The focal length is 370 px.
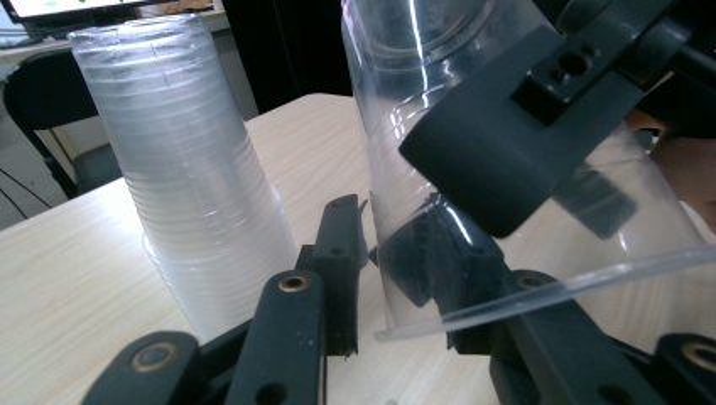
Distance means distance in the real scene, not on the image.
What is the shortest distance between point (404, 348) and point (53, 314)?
268mm

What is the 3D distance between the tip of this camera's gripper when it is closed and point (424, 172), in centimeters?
6.0

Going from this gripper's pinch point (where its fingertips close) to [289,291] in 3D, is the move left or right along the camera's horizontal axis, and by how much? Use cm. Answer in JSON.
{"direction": "left", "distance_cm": 2.3}

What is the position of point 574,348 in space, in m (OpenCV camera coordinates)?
(0.035, 0.024, 0.059)

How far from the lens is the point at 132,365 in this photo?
59 mm

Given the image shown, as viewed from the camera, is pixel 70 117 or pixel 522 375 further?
pixel 70 117

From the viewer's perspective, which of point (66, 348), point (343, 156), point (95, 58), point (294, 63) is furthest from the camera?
point (294, 63)

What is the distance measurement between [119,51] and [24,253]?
33.8 cm

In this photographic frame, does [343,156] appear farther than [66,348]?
Yes

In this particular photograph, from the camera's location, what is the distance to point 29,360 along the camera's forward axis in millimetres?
245

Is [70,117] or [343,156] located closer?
[343,156]

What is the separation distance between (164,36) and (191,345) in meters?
0.12

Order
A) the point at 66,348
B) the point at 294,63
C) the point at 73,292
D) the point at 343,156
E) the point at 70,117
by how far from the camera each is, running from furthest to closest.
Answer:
1. the point at 294,63
2. the point at 70,117
3. the point at 343,156
4. the point at 73,292
5. the point at 66,348

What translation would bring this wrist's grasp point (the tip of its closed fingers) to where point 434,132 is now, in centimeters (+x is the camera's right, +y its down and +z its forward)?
(0.3, -1.9, -5.1)

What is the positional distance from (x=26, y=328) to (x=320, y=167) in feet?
0.95

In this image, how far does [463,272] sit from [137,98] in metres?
0.13

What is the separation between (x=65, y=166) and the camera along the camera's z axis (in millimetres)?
1140

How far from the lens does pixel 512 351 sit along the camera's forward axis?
0.07 m

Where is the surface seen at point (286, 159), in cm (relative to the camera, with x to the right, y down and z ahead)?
(-9.0, -5.4, 45.7)

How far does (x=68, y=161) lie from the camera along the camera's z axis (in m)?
1.14

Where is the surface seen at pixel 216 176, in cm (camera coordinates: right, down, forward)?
(-6.2, -1.2, 16.0)

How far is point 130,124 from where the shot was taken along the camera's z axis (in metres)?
0.14

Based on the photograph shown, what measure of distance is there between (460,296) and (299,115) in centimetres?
53.2

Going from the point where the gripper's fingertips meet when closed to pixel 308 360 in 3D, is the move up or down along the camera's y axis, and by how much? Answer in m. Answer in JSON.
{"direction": "down", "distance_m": 0.017}

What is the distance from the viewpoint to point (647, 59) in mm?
71

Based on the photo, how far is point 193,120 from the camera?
149mm

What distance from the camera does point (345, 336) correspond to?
8.3 cm
